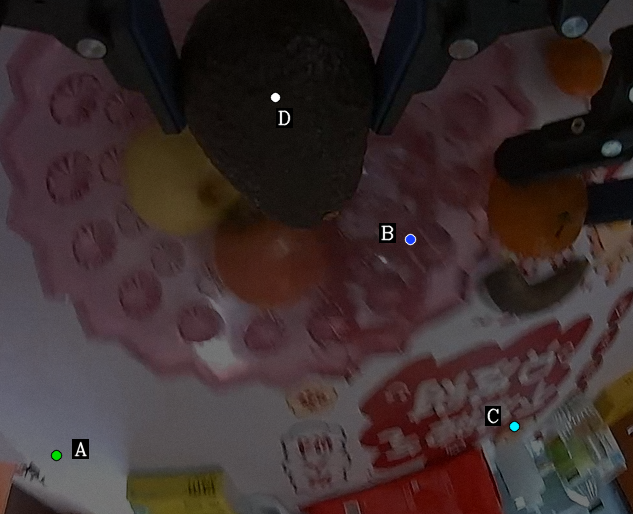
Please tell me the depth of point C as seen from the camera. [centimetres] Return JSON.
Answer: {"answer_cm": 54.1}
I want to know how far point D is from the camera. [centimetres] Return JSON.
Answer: {"answer_cm": 8.9}
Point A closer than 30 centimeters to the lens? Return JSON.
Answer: {"answer": false}
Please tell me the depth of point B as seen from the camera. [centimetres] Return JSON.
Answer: {"answer_cm": 25.0}
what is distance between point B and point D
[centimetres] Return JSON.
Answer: {"answer_cm": 17.7}
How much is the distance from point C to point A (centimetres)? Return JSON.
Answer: {"answer_cm": 66.7}
